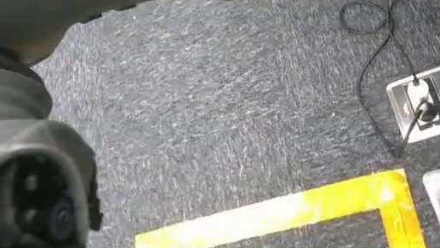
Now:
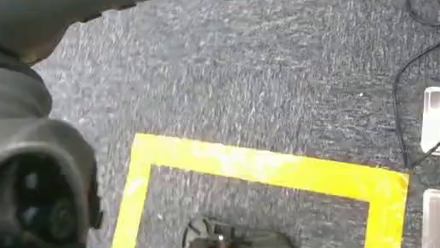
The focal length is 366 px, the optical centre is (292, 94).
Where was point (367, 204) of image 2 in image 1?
[377, 211]
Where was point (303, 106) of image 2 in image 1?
[286, 145]
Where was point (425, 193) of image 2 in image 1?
[424, 178]
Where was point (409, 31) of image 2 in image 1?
[353, 45]
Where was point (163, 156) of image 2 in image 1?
[169, 246]
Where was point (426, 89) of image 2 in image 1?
[387, 88]
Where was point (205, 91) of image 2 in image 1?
[191, 168]
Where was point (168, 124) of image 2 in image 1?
[166, 213]
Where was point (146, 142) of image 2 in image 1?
[149, 240]
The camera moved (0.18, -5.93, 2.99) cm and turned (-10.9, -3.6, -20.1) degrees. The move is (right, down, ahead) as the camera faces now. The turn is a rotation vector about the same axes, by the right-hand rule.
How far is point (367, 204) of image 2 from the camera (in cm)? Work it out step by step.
Same point in image 1: (377, 211)
Lens distortion: small
Corrected for the turn = (377, 211) rotated by (10.9, 3.6, 20.1) degrees = (364, 165)
Parallax in y = 165 − 204 = -39 px
Pixels from centre = 165 − 94 = 71 px
Depth = (focal length × move down − pixels from centre × move ahead) ÷ parallax = (366 × (-5.93) − 71 × 2.99) ÷ (-39) = (-2170.38 − 212.29) ÷ (-39) = -2382.67 ÷ (-39) = 61.1 cm
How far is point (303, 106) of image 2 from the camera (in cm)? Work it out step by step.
Same point in image 1: (286, 145)
Lens distortion: small
Corrected for the turn = (286, 145) rotated by (10.9, 3.6, 20.1) degrees = (304, 75)
Parallax in y = 75 − 106 = -31 px
Pixels from centre = 75 − 94 = -19 px
Depth = (focal length × move down − pixels from centre × move ahead) ÷ parallax = (366 × (-5.93) − (-19) × 2.99) ÷ (-31) = (-2170.38 − (-56.81)) ÷ (-31) = -2113.57 ÷ (-31) = 68.2 cm
